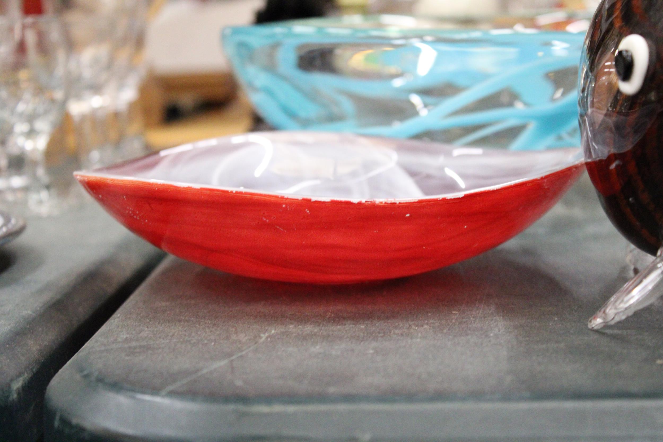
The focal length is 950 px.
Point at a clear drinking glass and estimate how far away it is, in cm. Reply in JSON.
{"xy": [90, 82], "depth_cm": 77.5}
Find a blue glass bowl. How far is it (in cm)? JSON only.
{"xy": [411, 79], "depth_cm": 63.3}
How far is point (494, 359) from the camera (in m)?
0.40
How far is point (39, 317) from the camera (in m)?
0.46
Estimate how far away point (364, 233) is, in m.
0.43
